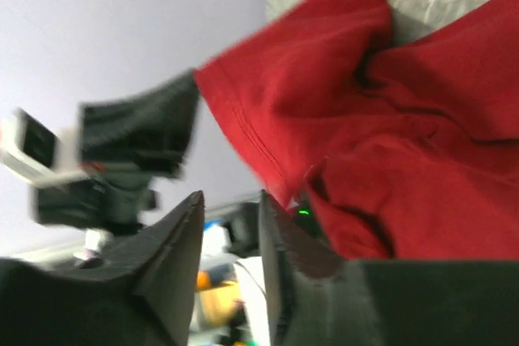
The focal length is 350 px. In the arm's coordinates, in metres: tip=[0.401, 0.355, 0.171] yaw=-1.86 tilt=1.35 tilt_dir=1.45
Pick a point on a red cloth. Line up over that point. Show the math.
Red cloth: pixel (398, 139)
Going straight down, the gripper lands: right of the picture
Gap right in the picture ≈ -0.047 m
Gap up in the picture ≈ -0.066 m
Picture right, in the arm's axes = (cos(yaw), sin(yaw)) = (cos(-1.86), sin(-1.86)) = (-0.285, -0.958)
Picture up, in the arm's axes = (-sin(yaw), cos(yaw)) = (0.958, -0.285)
Move = gap right · picture right + gap up · picture up = -0.047 · (-0.285, -0.958) + (-0.066) · (0.958, -0.285) = (-0.050, 0.064) m
New position = tip + move = (0.401, 0.355) + (-0.050, 0.064) = (0.351, 0.419) m
Distance to move = √((-0.050)² + 0.064²) = 0.081 m
Lined up to begin with (within 0.02 m)? 0.081 ≥ 0.02, so no
